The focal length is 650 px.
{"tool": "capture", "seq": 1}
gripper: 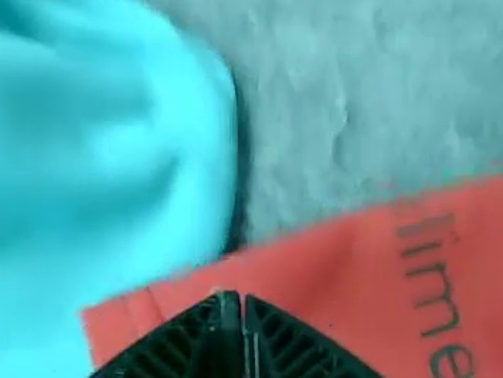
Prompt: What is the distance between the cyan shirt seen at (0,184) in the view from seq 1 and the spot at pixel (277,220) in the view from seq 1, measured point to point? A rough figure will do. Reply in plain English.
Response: The 3D distance between the cyan shirt seen at (0,184) in the view from seq 1 and the spot at pixel (277,220) in the view from seq 1 comes to 8 centimeters.

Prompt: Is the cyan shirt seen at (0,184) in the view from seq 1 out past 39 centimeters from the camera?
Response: no

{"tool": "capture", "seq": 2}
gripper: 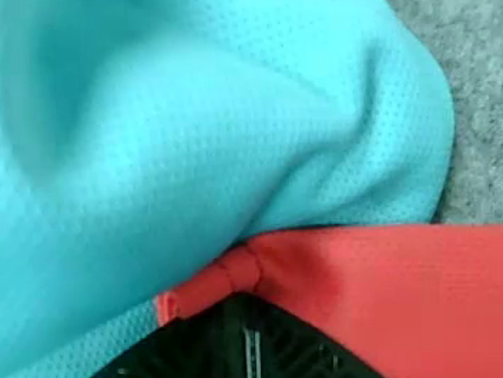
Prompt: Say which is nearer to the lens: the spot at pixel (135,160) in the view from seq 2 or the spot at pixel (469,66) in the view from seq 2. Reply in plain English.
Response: In the comparison between the spot at pixel (135,160) in the view from seq 2 and the spot at pixel (469,66) in the view from seq 2, the closer to the camera is the spot at pixel (135,160) in the view from seq 2.

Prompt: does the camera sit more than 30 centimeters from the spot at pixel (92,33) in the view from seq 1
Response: no

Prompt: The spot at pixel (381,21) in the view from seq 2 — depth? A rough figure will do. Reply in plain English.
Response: The distance between the lens and the spot at pixel (381,21) in the view from seq 2 is 12 centimeters.

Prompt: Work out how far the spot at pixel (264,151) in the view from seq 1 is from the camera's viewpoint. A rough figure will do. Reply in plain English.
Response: The camera sees the spot at pixel (264,151) in the view from seq 1 at a depth of 19 centimeters.

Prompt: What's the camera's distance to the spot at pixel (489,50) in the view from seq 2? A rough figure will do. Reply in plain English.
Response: The distance from the camera to the spot at pixel (489,50) in the view from seq 2 comes out to 13 centimeters.

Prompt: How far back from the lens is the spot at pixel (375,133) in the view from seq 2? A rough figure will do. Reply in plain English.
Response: The scene depth at the spot at pixel (375,133) in the view from seq 2 is 12 centimeters.

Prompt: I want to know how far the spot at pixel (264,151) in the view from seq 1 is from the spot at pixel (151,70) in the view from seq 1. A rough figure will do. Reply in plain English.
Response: The segment joining the spot at pixel (264,151) in the view from seq 1 and the spot at pixel (151,70) in the view from seq 1 has a length of 4 centimeters.

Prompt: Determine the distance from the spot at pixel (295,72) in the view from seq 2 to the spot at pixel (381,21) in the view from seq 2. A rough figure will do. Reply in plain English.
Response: The estimated distance from the spot at pixel (381,21) in the view from seq 2 to the spot at pixel (295,72) in the view from seq 2 is 2 centimeters.

